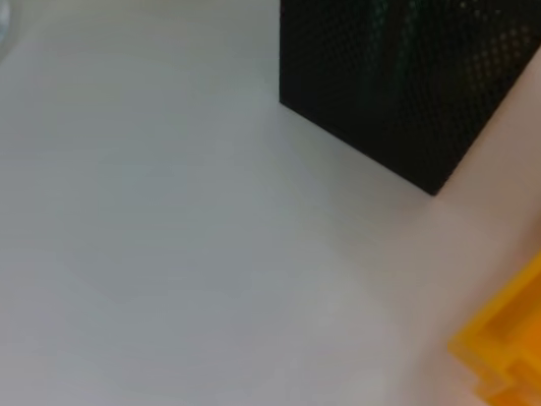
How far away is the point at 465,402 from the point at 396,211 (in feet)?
0.223

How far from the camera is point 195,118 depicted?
0.240 meters

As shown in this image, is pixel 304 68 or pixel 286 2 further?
pixel 304 68

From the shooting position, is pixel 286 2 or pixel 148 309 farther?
pixel 148 309

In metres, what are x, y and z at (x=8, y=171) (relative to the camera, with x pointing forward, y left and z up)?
(0.233, 0.099, 0.012)

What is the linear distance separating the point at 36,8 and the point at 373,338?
0.624ft

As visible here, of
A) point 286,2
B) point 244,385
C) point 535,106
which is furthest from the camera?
point 535,106

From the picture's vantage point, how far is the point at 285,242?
0.224 meters

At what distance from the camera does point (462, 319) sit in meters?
0.215

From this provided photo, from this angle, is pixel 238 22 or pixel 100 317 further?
pixel 238 22

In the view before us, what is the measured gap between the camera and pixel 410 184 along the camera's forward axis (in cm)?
23.0

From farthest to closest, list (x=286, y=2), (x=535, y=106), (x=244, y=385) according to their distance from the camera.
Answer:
(x=535, y=106)
(x=244, y=385)
(x=286, y=2)

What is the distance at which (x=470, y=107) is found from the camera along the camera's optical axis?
17.3 cm

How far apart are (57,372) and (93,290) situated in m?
0.029

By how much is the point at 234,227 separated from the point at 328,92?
0.059m

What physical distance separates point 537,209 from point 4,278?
193 millimetres

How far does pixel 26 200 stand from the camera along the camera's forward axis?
22.9 cm

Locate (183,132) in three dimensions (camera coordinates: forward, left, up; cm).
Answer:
(23.8, 3.4, 2.7)

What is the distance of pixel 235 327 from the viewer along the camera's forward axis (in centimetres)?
21.4

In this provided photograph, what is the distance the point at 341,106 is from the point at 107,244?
98mm

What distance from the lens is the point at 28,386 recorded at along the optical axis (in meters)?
0.208

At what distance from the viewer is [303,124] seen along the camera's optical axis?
9.41 inches

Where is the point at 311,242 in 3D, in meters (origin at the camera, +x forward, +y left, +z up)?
(0.224, -0.015, -0.014)
